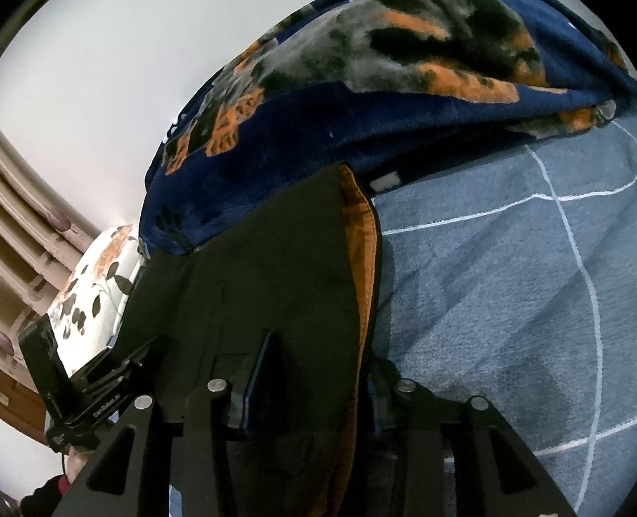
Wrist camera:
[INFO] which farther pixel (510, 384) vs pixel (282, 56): pixel (282, 56)
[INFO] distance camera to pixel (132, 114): 12.9 in
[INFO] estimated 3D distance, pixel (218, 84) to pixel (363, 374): 13.6 in
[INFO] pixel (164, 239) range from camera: 11.3 in
